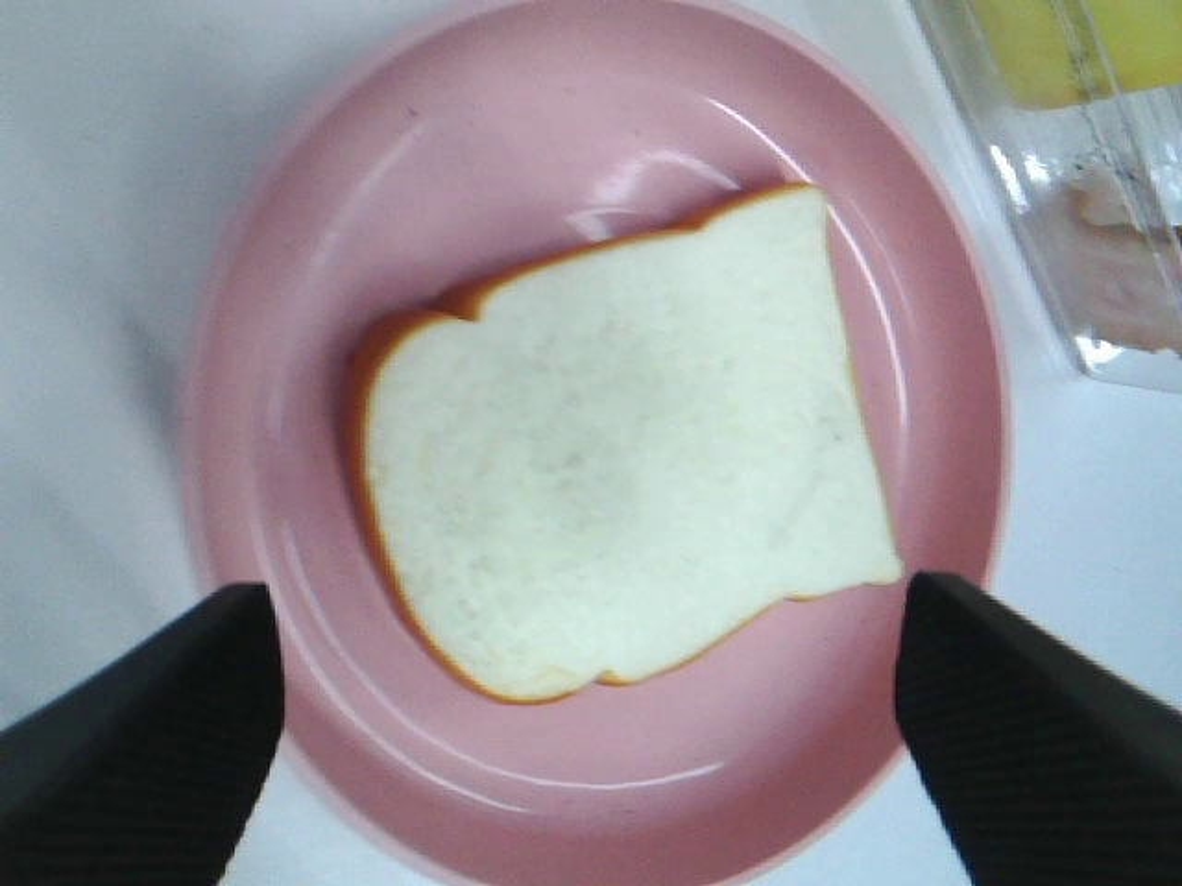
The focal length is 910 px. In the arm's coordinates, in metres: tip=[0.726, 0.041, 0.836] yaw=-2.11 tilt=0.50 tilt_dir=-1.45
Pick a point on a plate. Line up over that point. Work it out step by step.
Plate: at (514, 133)
Going straight down, the gripper lands at: (430, 527)
Offset right in the picture ≈ 0.024 m
Offset up in the picture ≈ 0.088 m
Picture right, in the arm's axes = (cos(yaw), sin(yaw)) = (cos(-2.11), sin(-2.11)) = (-0.513, -0.858)
Picture up, in the arm's axes = (-sin(yaw), cos(yaw)) = (0.858, -0.513)
Move = offset right * picture right + offset up * picture up = 0.024 * (-0.513, -0.858) + 0.088 * (0.858, -0.513) = (0.063, -0.066) m
Goal = tip + move = (0.726, 0.041) + (0.063, -0.066) = (0.789, -0.025) m
Length of the move = sqrt(0.063^2 + (-0.066)^2) = 0.091 m
Lined up before moving (within 0.02 m)? 0.091 >= 0.02, so no
